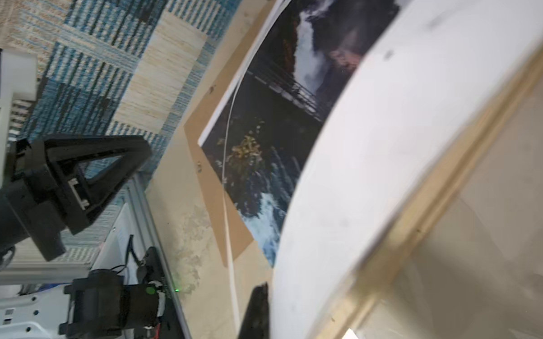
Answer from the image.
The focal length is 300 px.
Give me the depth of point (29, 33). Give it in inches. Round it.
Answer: Close to 20 inches.
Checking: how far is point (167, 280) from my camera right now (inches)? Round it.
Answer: 22 inches from the camera.
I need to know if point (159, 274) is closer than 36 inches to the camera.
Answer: yes
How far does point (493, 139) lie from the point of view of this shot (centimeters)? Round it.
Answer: It's about 26 centimeters away.
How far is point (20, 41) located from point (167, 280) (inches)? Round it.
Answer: That's roughly 18 inches.
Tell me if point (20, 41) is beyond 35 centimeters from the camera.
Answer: yes
